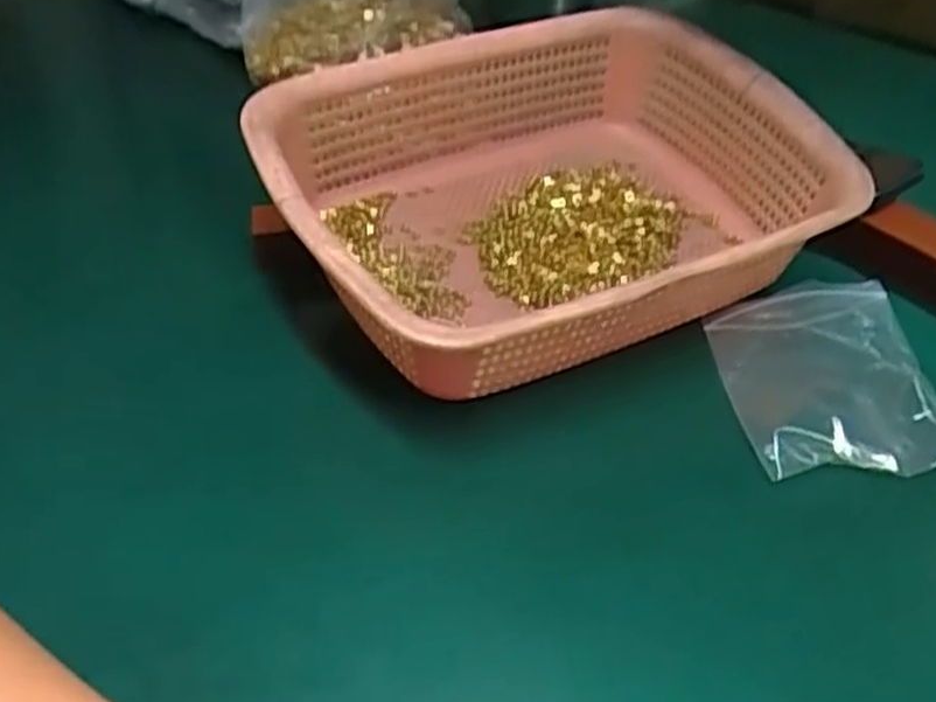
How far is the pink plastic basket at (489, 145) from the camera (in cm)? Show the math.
Edges: (317, 265), (804, 101)
Real span ≈ 28.9 cm
Span in pixels = √((804 - 317)² + (265 - 101)²) = 514 px
Focal length ≈ 870 px
Distance = focal length × real span / span in pixels = 870 × 28.9 / 514 = 48.9 cm
